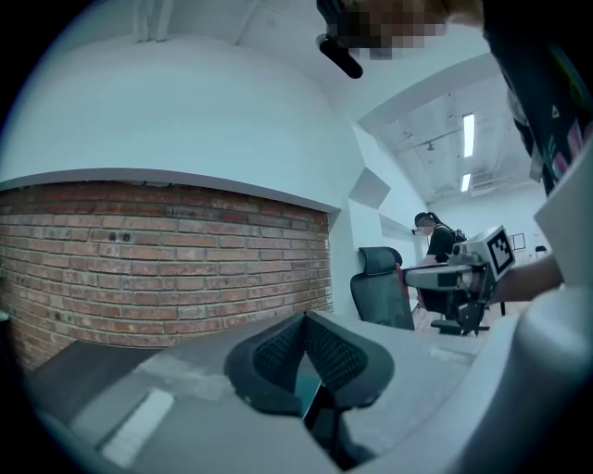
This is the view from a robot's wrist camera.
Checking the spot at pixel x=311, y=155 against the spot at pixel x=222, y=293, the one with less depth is the spot at pixel x=222, y=293.
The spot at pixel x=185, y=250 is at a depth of 18.5 inches.
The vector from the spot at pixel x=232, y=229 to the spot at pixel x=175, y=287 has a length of 13.3 inches.
